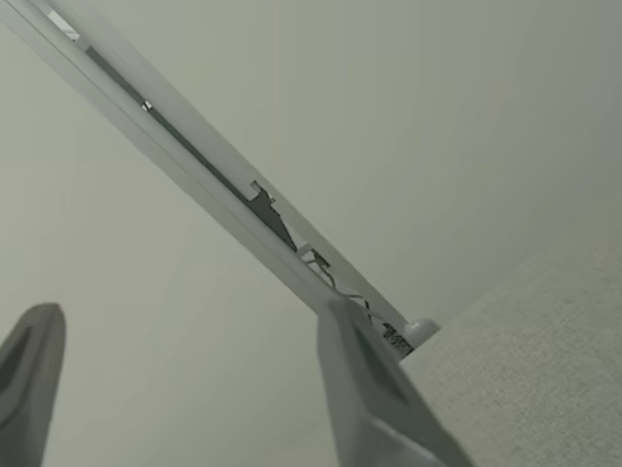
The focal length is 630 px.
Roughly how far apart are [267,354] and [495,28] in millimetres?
440

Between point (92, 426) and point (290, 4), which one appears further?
point (92, 426)

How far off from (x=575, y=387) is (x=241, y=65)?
0.47 m

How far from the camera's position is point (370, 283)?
0.77 m

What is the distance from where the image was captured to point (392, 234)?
753mm

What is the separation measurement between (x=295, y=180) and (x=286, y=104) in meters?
0.09

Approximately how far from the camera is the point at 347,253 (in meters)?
0.76

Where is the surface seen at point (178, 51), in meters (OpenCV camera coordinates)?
(-0.144, -0.200, 0.671)

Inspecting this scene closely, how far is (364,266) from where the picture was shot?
765 mm

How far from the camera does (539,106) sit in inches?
28.07

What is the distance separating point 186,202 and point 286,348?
0.706ft

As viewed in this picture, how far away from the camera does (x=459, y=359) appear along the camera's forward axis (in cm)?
43.6

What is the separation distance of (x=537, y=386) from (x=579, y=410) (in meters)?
0.04

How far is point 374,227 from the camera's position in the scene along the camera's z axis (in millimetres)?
749

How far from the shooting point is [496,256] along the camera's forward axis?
768mm

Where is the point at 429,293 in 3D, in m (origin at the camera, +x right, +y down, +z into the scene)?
(0.134, 0.070, 0.779)

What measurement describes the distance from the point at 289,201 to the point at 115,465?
41.6 cm

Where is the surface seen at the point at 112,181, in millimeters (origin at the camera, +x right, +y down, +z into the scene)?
(-229, -60, 701)

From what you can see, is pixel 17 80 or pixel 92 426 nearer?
pixel 17 80

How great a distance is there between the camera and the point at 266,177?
28.44 inches
